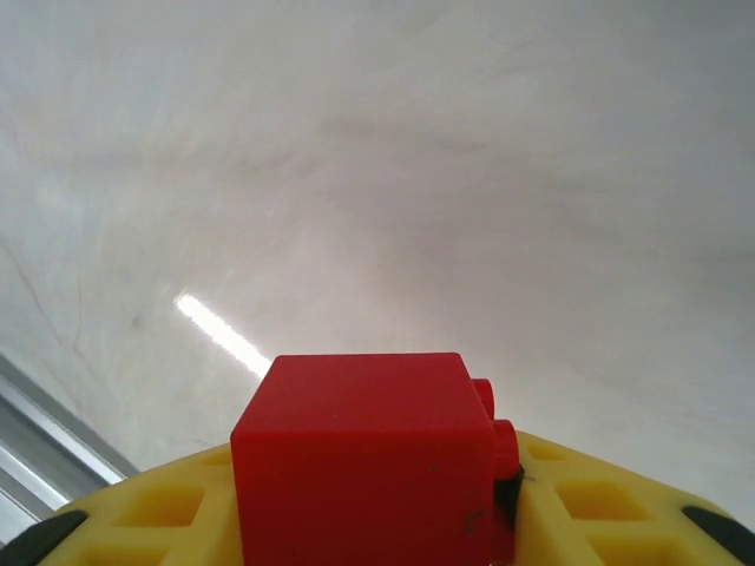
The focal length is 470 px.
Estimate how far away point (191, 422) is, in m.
0.201
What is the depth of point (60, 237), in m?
0.199
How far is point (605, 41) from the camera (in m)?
0.171
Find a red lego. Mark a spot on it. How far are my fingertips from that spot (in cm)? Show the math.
Where the fingertips would meet: pixel (379, 459), depth ≈ 9.3 cm
Red lego: pixel (371, 459), depth ≈ 6.2 cm
Forward = object depth - fingertip depth = 6.2 - 9.3 = -3.1 cm
Right of the fingertips ≈ -0.2 cm
Down from the fingertips ≈ -1.2 cm
Distance = sqrt(forward^2 + right^2 + down^2) = sqrt((-3.1)^2 + (-0.2)^2 + (-1.2)^2) = 3.3 cm
